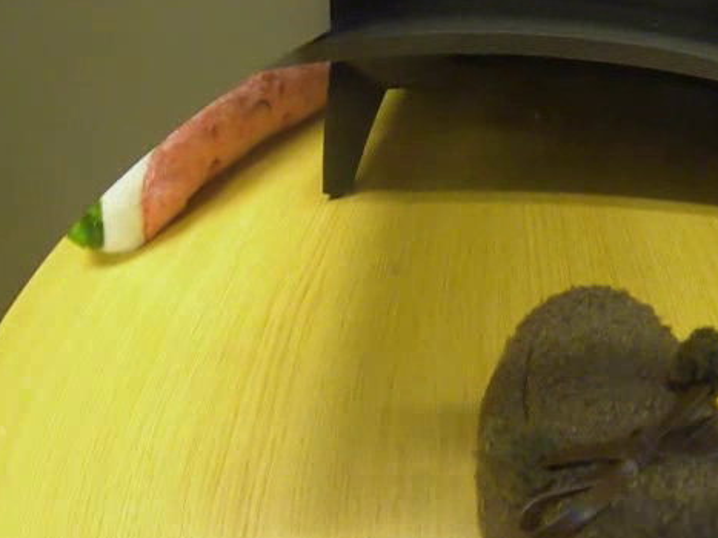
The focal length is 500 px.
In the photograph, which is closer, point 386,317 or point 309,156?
point 386,317

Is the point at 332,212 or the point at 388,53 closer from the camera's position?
the point at 388,53

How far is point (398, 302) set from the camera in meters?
0.24

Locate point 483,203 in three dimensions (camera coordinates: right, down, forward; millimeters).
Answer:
(74, -47, 294)

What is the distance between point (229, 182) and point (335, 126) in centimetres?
11.9

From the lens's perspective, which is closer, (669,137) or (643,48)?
(643,48)

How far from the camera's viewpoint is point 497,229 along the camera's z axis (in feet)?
0.90

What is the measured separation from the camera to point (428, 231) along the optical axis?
28.2 cm

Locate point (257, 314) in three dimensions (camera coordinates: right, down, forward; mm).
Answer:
(-55, 25, 259)

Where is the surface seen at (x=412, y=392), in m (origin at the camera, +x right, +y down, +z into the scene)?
(0.022, 0.059, 0.202)

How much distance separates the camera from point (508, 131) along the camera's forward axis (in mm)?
365

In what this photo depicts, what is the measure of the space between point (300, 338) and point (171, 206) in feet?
0.57

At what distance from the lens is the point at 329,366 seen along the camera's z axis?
0.22 meters

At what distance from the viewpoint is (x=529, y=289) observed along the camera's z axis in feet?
0.76

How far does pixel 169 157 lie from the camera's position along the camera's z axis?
32.6 cm

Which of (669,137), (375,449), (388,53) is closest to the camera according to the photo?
(375,449)

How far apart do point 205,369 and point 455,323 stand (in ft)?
0.42

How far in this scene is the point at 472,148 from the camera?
1.144 ft

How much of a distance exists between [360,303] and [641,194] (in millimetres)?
199

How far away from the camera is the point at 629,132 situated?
351mm

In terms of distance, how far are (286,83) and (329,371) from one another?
10.90 inches

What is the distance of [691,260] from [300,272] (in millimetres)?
220

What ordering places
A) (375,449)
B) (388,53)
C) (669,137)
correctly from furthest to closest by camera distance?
(669,137)
(388,53)
(375,449)
